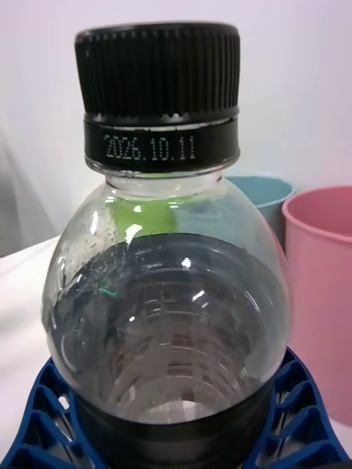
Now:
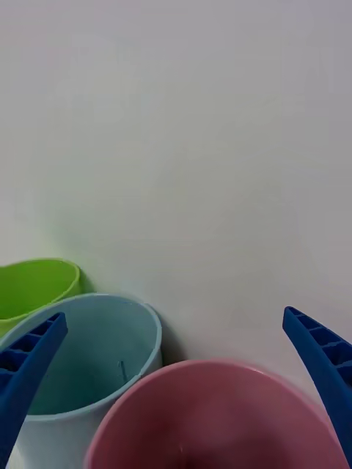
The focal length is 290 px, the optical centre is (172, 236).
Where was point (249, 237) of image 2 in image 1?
out of view
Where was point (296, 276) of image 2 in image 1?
out of view
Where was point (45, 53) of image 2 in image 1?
out of view
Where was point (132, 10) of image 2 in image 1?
out of view
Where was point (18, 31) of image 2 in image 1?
out of view
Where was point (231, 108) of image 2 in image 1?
out of view
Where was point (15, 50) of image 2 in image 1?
out of view
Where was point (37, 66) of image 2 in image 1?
out of view
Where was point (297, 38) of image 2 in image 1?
out of view
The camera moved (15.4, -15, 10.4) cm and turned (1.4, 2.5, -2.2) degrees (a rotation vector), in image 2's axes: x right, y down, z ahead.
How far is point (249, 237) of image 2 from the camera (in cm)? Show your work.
Match in image 1: out of view, so can't triangulate
Depth by eye: about 21.6 cm
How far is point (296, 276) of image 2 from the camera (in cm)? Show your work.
Match in image 1: out of view, so can't triangulate
Depth by eye: about 20.0 cm
